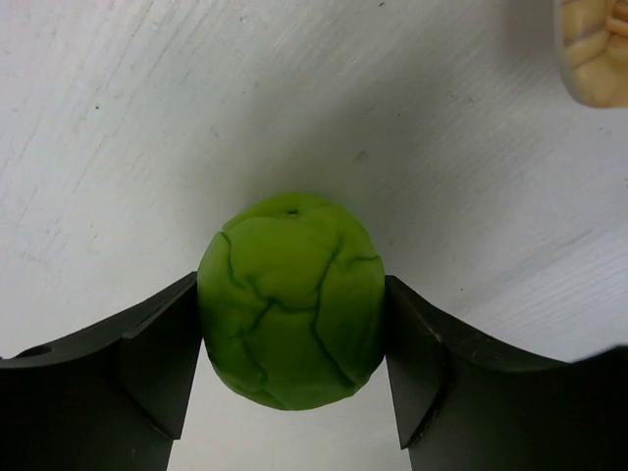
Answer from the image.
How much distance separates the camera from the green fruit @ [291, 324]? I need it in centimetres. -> About 11.1 centimetres from the camera.
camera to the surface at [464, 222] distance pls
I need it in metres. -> Close to 0.162 metres.
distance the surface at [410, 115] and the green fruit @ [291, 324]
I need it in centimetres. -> I get 8.3 centimetres.
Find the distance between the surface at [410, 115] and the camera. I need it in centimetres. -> It's roughly 13.6 centimetres from the lens.
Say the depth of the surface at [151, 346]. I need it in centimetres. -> Roughly 9.5 centimetres from the viewpoint.
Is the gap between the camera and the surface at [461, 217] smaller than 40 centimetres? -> yes
